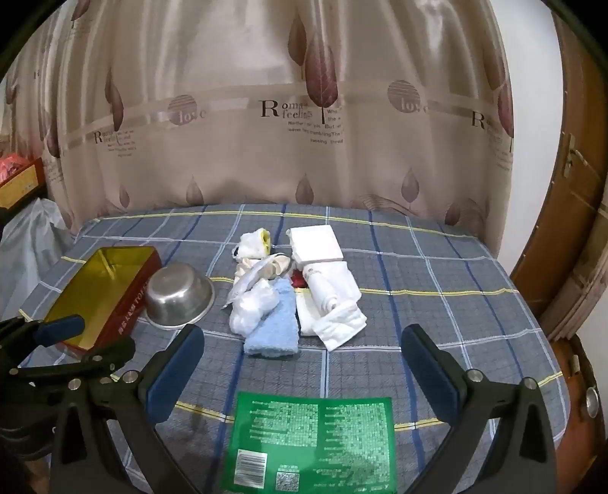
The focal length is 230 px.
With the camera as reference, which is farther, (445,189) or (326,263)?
(445,189)

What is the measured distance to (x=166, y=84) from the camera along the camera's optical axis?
1.203 feet

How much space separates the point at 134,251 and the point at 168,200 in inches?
9.57

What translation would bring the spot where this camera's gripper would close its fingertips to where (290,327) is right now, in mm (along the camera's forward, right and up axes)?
(146, -16, -47)

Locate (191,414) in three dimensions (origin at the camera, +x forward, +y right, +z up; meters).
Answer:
(0.197, -0.123, -0.174)

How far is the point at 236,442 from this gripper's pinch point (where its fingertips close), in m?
0.120

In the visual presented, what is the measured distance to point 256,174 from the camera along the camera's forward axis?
20.75 inches

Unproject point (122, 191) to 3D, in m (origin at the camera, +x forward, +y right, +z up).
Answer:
(0.555, -0.565, 0.209)

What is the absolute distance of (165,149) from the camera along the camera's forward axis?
0.472 metres

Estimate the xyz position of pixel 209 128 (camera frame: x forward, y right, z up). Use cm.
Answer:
(45.6, -21.5, 30.2)

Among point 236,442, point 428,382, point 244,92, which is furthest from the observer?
point 244,92

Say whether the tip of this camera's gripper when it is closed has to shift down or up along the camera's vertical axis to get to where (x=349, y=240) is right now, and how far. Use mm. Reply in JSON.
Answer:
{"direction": "up", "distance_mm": 74}

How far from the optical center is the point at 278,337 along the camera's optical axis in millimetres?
261

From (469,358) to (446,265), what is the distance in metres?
0.224

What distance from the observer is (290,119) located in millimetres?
449

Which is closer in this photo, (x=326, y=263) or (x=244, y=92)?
(x=326, y=263)

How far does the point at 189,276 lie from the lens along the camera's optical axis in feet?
1.073

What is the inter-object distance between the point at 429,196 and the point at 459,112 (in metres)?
0.242

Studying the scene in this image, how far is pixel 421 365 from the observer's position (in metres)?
0.079

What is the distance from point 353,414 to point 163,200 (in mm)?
665

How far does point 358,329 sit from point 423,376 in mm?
210

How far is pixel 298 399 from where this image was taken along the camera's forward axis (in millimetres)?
175

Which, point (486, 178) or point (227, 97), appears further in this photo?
point (486, 178)

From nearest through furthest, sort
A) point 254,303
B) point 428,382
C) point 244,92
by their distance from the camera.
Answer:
point 428,382
point 254,303
point 244,92

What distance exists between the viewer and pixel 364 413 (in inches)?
6.34

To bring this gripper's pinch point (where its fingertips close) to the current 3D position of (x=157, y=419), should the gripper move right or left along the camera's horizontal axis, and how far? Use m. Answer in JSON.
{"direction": "left", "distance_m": 0.053}

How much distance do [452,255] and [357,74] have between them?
449 millimetres
